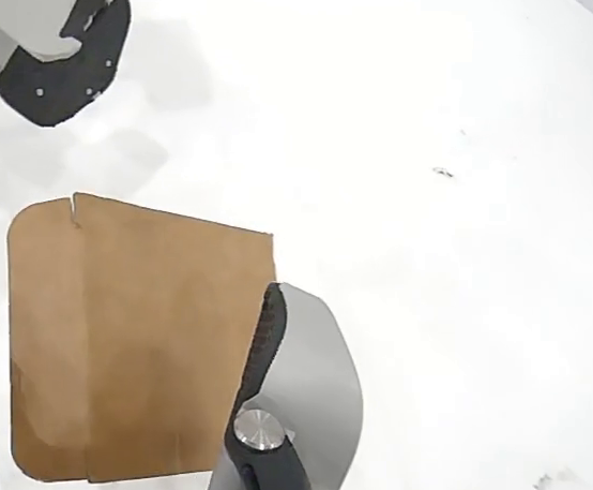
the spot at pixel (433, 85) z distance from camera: 33.9 cm
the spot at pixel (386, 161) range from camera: 31.5 cm
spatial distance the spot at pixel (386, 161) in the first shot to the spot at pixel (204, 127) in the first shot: 10.3 cm
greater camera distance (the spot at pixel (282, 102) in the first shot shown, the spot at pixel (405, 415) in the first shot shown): the spot at pixel (282, 102) in the first shot shown
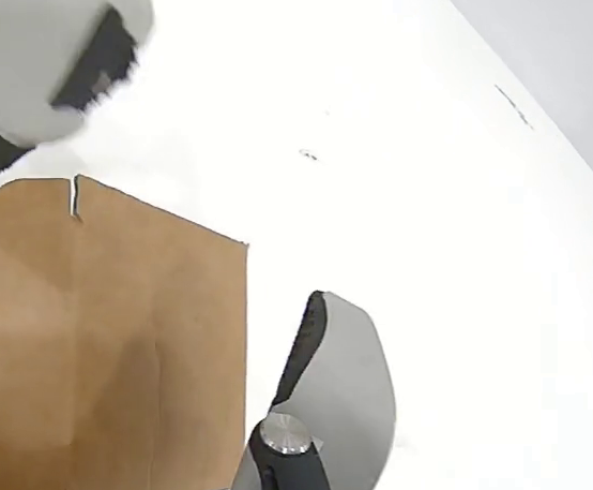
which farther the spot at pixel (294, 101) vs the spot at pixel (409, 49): the spot at pixel (409, 49)
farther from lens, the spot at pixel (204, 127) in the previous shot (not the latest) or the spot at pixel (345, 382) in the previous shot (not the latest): the spot at pixel (204, 127) in the previous shot (not the latest)
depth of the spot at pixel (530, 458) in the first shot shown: 27.9 cm
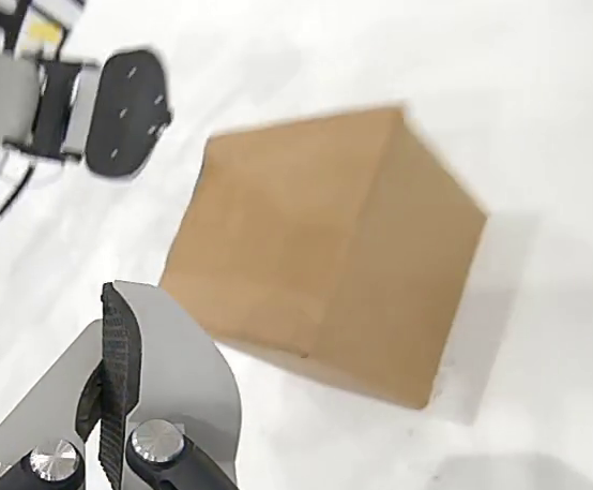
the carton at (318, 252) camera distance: 16.9 cm
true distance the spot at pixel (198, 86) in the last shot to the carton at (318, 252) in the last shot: 27.3 cm
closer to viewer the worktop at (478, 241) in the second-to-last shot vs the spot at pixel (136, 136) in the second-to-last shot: the spot at pixel (136, 136) in the second-to-last shot
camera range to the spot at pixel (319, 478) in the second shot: 8.1 cm
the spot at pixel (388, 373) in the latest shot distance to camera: 19.0 cm
